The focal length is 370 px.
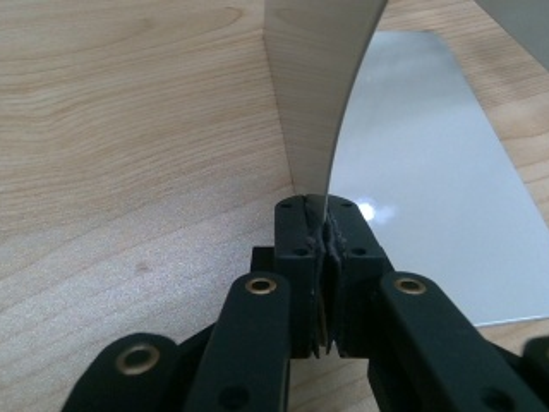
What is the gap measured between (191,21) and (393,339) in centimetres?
16.1

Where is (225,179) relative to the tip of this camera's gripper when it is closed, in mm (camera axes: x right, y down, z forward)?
(-27, -17, 12)

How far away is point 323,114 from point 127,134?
8.0 centimetres

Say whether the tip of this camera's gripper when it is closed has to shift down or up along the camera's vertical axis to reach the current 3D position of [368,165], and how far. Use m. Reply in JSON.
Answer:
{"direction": "up", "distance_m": 0.022}

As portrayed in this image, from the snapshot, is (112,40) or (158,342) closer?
(158,342)

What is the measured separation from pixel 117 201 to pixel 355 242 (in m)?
0.077

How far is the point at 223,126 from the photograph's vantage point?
138 mm

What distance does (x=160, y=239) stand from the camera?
0.112m

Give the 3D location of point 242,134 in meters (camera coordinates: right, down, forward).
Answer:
(-0.012, -0.026, 0.137)

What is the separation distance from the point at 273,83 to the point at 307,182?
2.72 inches

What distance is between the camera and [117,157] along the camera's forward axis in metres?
0.126

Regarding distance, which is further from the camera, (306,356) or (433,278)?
(433,278)

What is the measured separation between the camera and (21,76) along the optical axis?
5.55 inches

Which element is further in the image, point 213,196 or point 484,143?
point 484,143

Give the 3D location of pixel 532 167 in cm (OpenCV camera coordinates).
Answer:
(10.0, -1.5, 14.2)

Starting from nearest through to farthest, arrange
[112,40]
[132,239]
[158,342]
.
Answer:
1. [158,342]
2. [132,239]
3. [112,40]

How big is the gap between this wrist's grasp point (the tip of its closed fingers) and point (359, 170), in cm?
3.5

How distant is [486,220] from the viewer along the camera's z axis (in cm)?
12.7

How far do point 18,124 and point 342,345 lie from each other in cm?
12.9

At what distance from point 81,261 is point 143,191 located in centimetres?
2.8

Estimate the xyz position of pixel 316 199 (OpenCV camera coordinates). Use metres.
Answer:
(0.010, -0.001, 0.091)

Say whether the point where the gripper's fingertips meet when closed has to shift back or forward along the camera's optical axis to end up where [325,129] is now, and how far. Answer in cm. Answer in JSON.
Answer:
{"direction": "back", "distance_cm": 3.1}

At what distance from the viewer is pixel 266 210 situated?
0.396 feet

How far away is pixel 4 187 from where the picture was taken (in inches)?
4.56

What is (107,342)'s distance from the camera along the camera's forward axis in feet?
0.314

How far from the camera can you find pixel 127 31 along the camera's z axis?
16.1 centimetres

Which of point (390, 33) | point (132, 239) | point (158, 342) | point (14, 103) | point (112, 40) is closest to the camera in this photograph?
point (158, 342)
